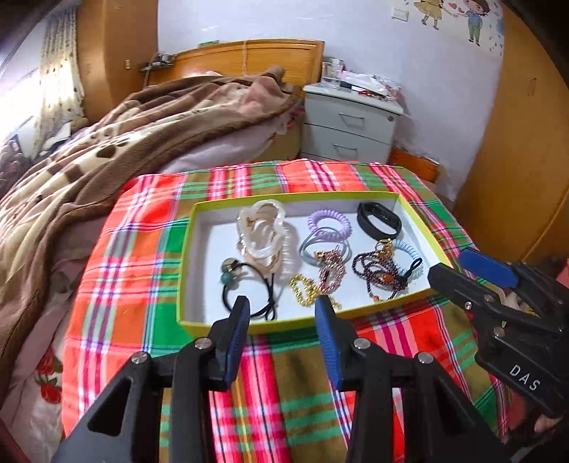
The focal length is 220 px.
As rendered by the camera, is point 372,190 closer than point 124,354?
No

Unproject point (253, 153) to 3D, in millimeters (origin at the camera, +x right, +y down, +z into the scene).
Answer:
(-87, -280, 626)

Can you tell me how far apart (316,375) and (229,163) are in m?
0.534

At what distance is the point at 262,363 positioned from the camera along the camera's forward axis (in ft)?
0.522

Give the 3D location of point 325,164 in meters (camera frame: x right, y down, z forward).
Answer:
(0.079, -0.143, 0.366)

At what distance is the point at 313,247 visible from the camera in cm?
24.3

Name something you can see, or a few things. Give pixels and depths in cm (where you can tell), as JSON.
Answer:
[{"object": "dark bead necklace", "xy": [376, 267]}, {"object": "black hair tie", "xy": [248, 285]}, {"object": "purple coil tie", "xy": [328, 224]}, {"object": "black wristband", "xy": [378, 219], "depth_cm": 28.4}, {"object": "wooden wardrobe", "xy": [515, 160]}, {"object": "shallow yellow-green box", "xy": [292, 317]}]

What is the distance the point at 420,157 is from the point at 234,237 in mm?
1171

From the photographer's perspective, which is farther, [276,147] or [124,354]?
[276,147]

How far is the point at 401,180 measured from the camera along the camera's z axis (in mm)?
367

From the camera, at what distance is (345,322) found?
93 mm

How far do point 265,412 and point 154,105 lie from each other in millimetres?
1298

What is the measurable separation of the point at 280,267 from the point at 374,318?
107 mm

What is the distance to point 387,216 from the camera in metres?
0.269

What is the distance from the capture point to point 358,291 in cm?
20.7

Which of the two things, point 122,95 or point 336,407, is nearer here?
point 336,407

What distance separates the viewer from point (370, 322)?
0.606ft

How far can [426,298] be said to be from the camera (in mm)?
203
